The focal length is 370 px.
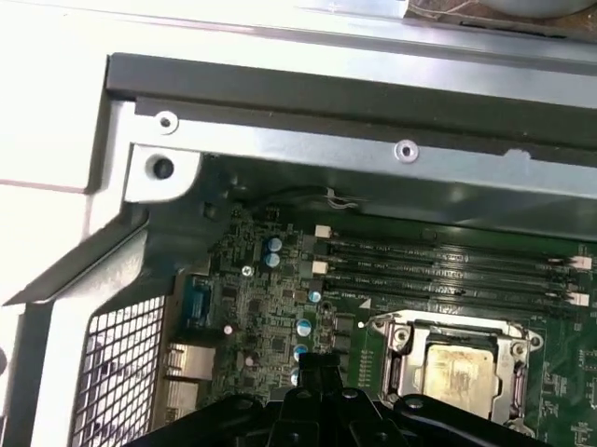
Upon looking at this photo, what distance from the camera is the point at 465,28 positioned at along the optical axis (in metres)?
0.254

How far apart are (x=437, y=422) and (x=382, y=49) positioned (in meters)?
0.236

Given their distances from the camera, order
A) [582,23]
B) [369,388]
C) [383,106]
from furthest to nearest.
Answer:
1. [582,23]
2. [369,388]
3. [383,106]

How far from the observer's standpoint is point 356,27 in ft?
0.838

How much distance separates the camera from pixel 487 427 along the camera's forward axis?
95 millimetres

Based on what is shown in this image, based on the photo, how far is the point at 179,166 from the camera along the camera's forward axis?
3.06 inches

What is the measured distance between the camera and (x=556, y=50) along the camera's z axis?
25.4 cm

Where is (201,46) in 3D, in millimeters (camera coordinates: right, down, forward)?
(-66, -126, 255)

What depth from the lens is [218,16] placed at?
0.839ft

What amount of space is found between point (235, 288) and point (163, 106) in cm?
15.8

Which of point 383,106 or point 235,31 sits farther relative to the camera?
point 235,31

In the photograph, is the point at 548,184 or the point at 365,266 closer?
the point at 548,184

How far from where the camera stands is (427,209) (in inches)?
7.59

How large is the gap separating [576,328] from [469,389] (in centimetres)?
7.7

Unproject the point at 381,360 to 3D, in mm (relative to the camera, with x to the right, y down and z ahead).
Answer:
(50, 79, 219)

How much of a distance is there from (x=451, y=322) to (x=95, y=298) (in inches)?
7.67

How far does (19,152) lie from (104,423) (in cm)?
10.7

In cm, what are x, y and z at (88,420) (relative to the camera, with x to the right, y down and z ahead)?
(-7.1, 6.6, 12.4)

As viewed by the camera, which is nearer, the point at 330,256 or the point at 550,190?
the point at 550,190

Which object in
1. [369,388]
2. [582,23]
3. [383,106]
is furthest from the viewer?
[582,23]

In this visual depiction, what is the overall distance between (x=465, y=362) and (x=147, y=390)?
172 mm

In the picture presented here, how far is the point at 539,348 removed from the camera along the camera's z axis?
0.219 m

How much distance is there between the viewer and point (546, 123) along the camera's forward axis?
0.075 metres
